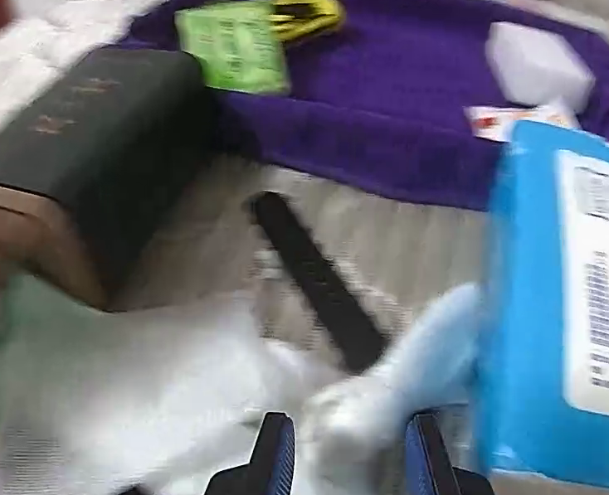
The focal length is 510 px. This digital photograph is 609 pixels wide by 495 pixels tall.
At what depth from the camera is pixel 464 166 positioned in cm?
23.2

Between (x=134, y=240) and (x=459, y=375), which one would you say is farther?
(x=134, y=240)

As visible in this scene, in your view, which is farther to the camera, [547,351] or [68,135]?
[68,135]

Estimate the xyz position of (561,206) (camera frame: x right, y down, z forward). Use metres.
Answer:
(0.090, -0.016, 0.164)

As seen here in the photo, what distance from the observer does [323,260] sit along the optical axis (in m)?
0.227

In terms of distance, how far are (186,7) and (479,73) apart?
0.745ft

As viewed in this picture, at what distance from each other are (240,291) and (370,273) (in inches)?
2.25

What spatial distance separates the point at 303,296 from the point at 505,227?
88mm

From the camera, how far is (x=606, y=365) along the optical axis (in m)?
0.121

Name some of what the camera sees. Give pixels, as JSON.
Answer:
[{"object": "pale white sock", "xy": [363, 424]}]

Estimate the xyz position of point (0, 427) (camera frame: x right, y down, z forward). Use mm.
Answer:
(-111, 61, 152)

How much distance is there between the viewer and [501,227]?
0.611 ft

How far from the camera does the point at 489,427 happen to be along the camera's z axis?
119mm

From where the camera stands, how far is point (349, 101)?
0.302 m

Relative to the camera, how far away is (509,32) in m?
0.317

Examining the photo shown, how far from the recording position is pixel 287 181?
0.262 metres

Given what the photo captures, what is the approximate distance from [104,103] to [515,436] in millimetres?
202

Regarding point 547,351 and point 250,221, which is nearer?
point 547,351
